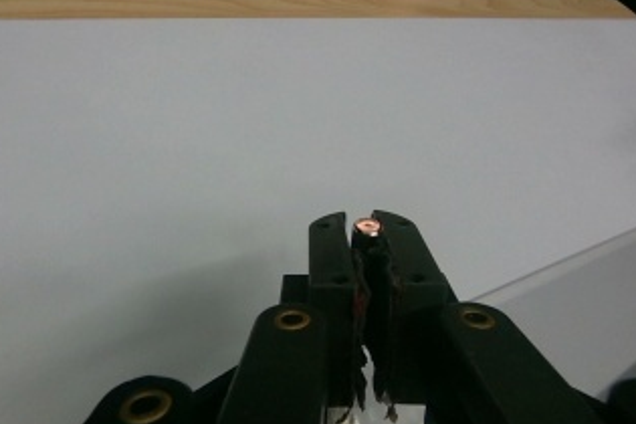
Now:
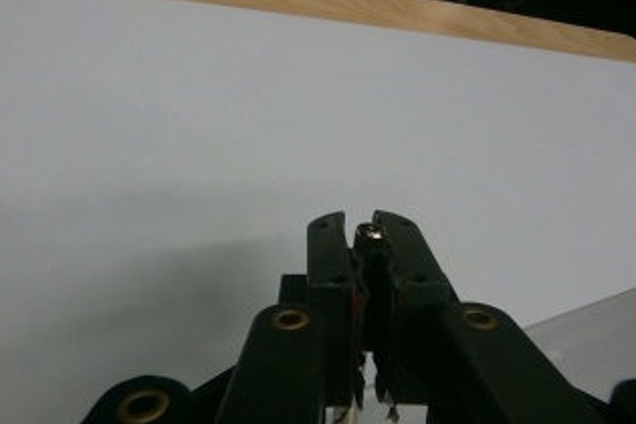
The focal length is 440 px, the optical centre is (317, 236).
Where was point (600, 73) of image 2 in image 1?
[578, 35]
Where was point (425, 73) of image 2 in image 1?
[401, 61]
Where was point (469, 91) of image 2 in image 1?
[448, 73]
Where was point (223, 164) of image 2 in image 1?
[213, 181]
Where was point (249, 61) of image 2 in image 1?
[226, 75]
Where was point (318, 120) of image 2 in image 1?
[301, 123]
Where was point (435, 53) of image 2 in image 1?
[409, 39]
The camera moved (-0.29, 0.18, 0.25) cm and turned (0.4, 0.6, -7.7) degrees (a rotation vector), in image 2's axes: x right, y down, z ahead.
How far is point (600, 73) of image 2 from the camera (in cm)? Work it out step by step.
Same point in image 1: (578, 35)
Lens distortion: small
Corrected for the turn = (578, 35) rotated by (-0.4, -0.6, 7.7) degrees = (595, 76)
Shift in x = 595 − 600 = -5 px, too small to triangulate
Depth ≈ 35.1 cm
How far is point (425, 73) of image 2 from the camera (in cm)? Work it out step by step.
Same point in image 1: (401, 61)
Lens distortion: small
Corrected for the turn = (401, 61) rotated by (-0.4, -0.6, 7.7) degrees = (418, 77)
Shift in x = 418 − 425 = -7 px, too small to triangulate
Depth ≈ 24.7 cm
